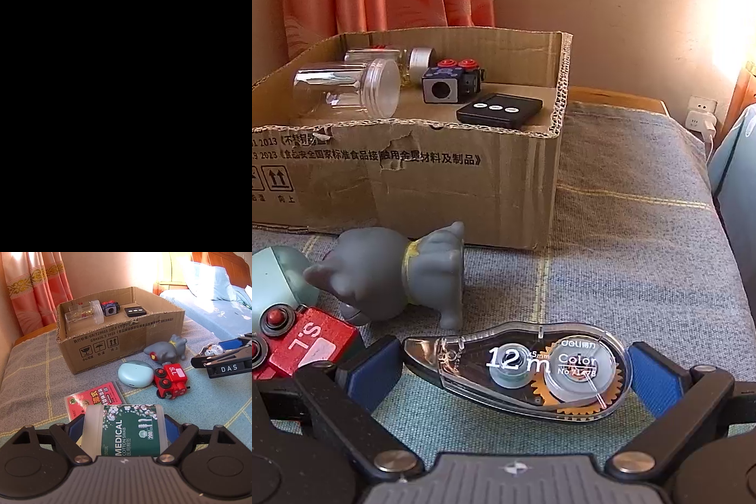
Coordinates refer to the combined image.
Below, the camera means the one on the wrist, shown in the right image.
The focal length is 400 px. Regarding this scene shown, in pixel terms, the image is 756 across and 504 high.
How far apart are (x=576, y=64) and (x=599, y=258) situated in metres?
0.95

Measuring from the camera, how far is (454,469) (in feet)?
0.18

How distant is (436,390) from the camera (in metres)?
0.18

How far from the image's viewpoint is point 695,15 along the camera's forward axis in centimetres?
86.3

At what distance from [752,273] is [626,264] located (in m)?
0.65

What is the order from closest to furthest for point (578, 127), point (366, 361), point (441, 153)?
point (366, 361), point (441, 153), point (578, 127)

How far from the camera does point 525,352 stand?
13.4cm

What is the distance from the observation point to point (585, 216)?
0.882 feet

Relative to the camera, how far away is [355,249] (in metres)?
0.18

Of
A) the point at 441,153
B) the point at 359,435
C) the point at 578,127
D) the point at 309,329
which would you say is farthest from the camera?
the point at 578,127

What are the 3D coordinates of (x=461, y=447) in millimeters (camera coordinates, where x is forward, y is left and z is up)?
(157, 19, -83)

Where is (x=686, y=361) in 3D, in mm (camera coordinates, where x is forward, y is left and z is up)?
(188, -94, -57)

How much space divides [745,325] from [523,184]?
15.0 centimetres

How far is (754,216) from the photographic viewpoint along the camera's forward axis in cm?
74.1

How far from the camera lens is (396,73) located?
1.085ft

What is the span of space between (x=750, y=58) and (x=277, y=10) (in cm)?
100.7

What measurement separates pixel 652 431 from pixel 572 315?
5.71 inches

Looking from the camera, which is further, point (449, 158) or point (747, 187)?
point (747, 187)

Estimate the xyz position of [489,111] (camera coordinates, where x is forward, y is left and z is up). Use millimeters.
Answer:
(311, 12, 113)

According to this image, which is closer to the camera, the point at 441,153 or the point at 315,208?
the point at 441,153

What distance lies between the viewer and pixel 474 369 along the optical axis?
13.2cm

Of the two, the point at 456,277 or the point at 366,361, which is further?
the point at 456,277

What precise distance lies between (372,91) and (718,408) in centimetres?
32.7
